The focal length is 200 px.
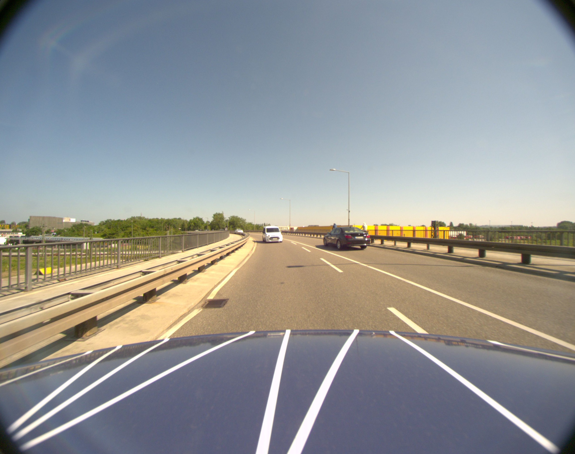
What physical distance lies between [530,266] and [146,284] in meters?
11.2

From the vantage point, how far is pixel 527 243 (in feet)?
27.9

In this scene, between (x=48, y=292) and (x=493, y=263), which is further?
(x=493, y=263)

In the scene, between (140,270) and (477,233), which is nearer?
(140,270)

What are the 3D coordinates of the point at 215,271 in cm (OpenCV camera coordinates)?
(-270, 156, 744)

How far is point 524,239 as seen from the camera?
860 centimetres

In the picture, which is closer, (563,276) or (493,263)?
(563,276)

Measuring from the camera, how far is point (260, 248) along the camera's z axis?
55.5ft

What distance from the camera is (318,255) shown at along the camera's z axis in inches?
452

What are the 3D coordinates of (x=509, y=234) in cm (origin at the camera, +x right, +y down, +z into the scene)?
(992, 22, 905)

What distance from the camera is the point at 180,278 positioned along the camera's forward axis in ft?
15.2

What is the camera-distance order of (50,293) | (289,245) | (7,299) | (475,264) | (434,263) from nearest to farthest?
(7,299) → (50,293) → (475,264) → (434,263) → (289,245)

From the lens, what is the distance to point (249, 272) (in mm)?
7864

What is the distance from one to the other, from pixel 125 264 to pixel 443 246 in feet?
42.6

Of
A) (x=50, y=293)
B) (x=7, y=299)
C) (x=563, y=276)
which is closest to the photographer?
(x=7, y=299)

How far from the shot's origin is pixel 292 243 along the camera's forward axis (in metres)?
20.4

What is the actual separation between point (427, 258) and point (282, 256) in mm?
7100

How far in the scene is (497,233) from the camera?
31.4 feet

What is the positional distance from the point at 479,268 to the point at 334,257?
5667 millimetres

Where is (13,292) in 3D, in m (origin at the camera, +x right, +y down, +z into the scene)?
(-6.30, 1.44, 4.62)

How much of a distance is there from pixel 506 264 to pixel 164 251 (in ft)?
44.8

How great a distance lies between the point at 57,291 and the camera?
15.5 feet

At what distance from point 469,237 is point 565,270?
5.17m
